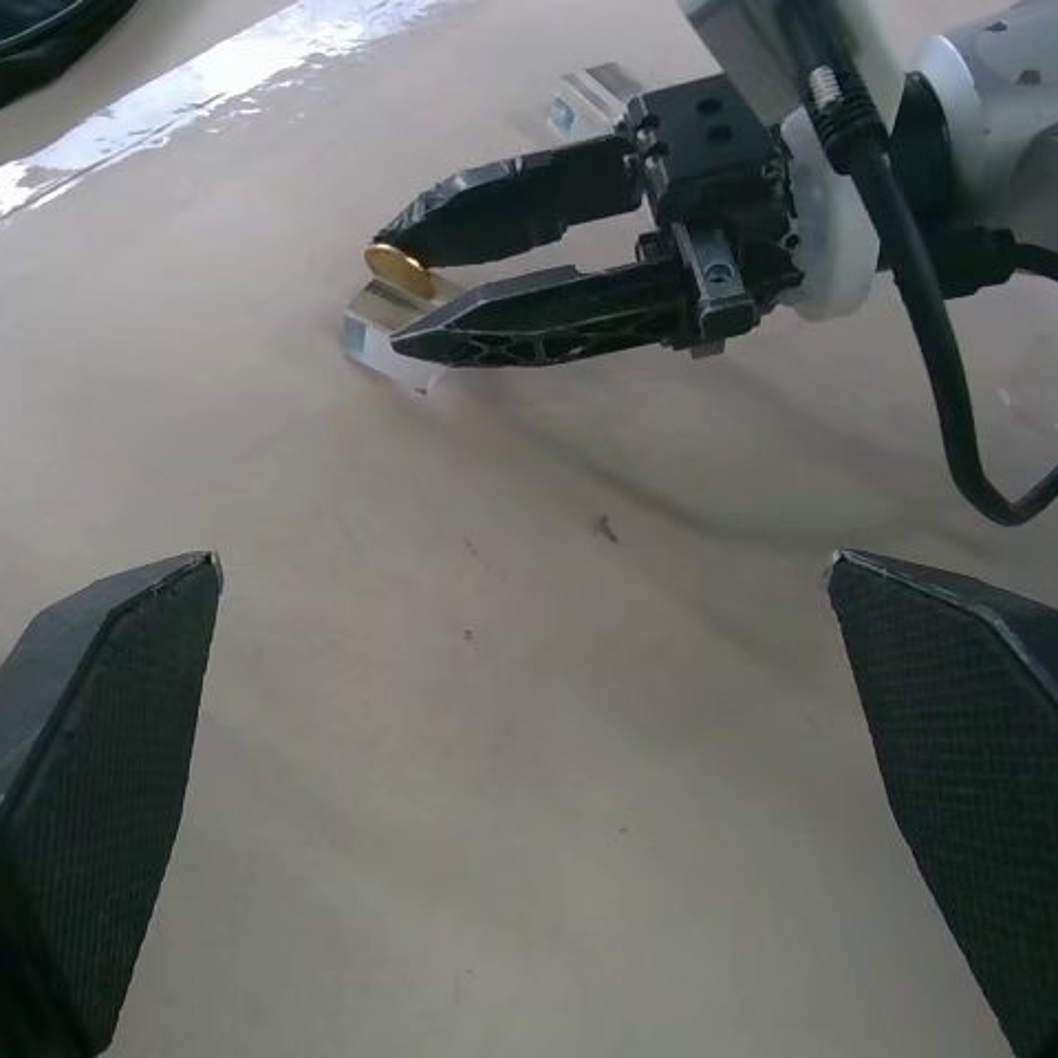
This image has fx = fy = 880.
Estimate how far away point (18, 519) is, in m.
0.211
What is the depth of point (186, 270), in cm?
26.0
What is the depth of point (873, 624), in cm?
9.2
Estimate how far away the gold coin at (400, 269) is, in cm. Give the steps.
Physical size: about 2.1 cm
Edges: (365, 252), (432, 285)
Apparent size = sqrt((432 - 365)^2 + (285 - 252)^2) = 75 px
Distance = focal length * physical size / apparent size = 880 * 2.1 / 75 = 24.6 cm
